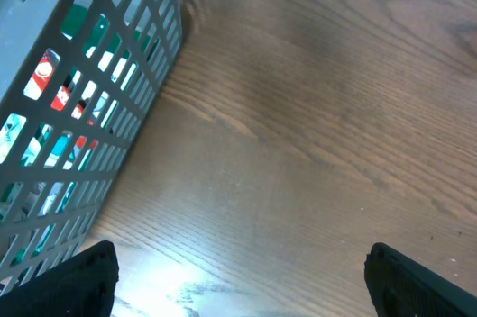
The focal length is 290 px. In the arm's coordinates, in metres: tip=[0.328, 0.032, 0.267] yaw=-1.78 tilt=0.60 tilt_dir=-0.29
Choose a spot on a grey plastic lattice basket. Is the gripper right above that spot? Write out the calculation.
Grey plastic lattice basket: at (41, 147)
Where the gripper would land: (228, 211)
Offset right in the image ≈ -0.117 m
Offset up in the image ≈ 0.049 m
Image right, in the arm's axes = (cos(yaw), sin(yaw)) = (cos(-1.78), sin(-1.78)) = (-0.208, -0.978)
Image up, in the arm's axes = (-sin(yaw), cos(yaw)) = (0.978, -0.208)
Move = offset right · image right + offset up · image up = -0.117 · (-0.208, -0.978) + 0.049 · (0.978, -0.208) = (0.072, 0.104) m
Target = tip + move = (0.328, 0.032) + (0.072, 0.104) = (0.400, 0.136) m
Distance to move = √(0.072² + 0.104²) = 0.126 m
Lined up (within 0.02 m)? 0.126 ≥ 0.02, so no
